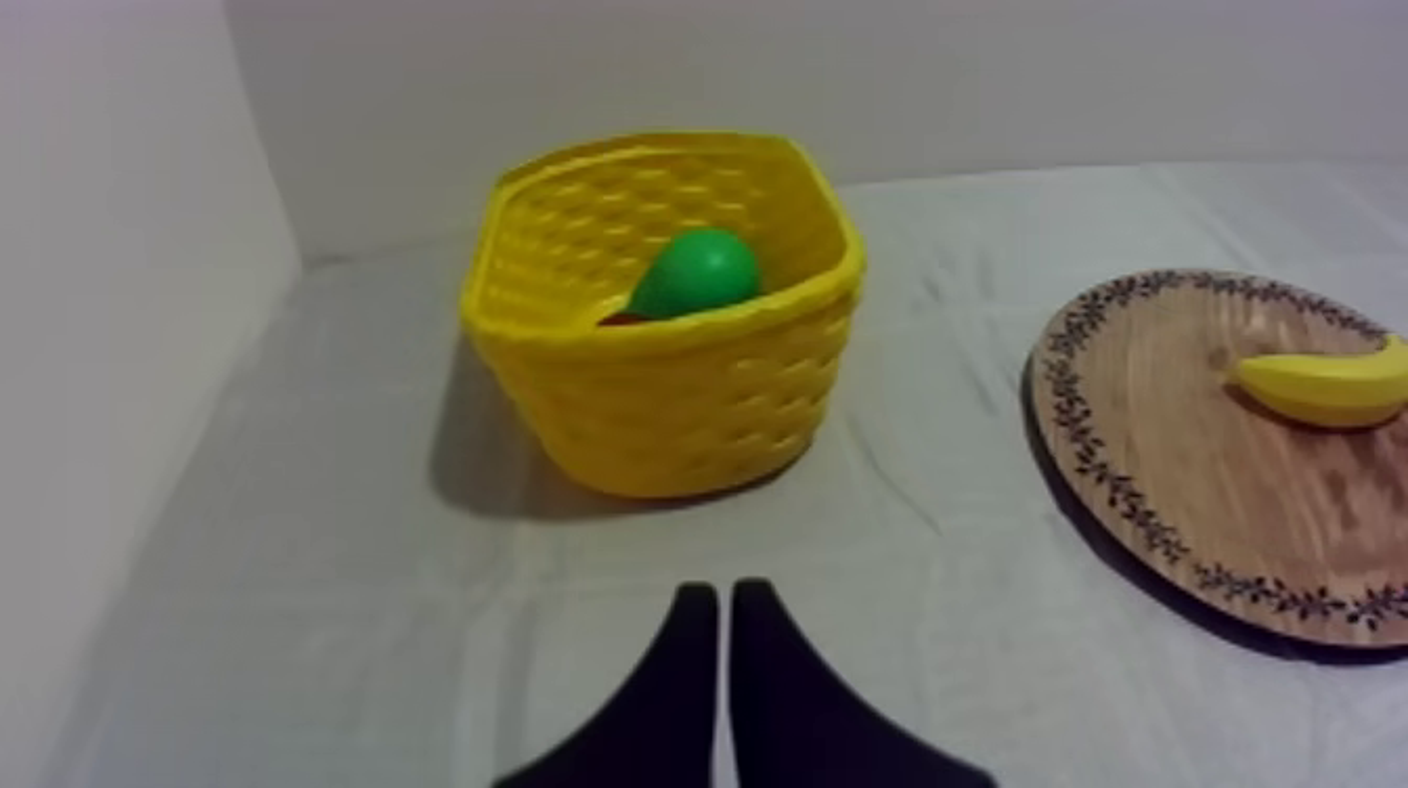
Would the basket at (671, 386) make it through a 400 millimeters-wide passage? True or false?

True

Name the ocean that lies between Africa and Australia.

The Indian Ocean lies between Africa and Australia.

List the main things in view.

Basket, green object, round wooden board, banana, gripper fingers

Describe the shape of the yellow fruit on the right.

Long and curved

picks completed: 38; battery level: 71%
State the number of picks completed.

38 picks

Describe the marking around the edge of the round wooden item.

A dark border of small leaves on a vine runs around its edge.

